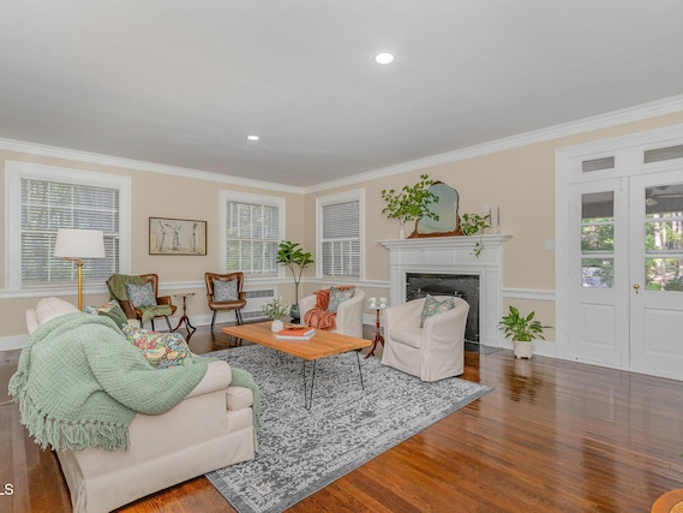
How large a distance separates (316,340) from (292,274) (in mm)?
4551

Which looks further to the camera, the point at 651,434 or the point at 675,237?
the point at 675,237

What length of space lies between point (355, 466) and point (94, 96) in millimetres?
3924

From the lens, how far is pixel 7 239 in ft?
16.8

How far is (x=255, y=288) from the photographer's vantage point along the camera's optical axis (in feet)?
24.4

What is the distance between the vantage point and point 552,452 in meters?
2.33

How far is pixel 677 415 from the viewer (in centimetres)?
281

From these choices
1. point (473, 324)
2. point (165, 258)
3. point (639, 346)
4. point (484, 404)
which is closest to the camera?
point (484, 404)

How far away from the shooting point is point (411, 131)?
15.0ft

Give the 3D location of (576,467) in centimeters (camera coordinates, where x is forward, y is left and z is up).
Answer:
(215, -138, -124)

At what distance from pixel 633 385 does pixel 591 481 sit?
2.02 m

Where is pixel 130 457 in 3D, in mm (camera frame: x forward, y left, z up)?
(1917, 1042, -993)

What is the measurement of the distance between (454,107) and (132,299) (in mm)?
4915

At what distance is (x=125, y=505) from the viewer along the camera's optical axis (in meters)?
1.93

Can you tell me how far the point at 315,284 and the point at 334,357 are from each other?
11.7 feet

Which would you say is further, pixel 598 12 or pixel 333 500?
pixel 598 12

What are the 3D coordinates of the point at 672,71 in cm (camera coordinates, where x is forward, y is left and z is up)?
(307, -281, 156)

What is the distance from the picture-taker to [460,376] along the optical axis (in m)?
3.81

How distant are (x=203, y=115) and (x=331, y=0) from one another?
2.35m

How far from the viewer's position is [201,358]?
2.47 metres

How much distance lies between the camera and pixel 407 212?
5993 mm

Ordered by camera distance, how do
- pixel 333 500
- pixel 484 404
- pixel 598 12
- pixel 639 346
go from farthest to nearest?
pixel 639 346
pixel 484 404
pixel 598 12
pixel 333 500

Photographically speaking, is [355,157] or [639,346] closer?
[639,346]
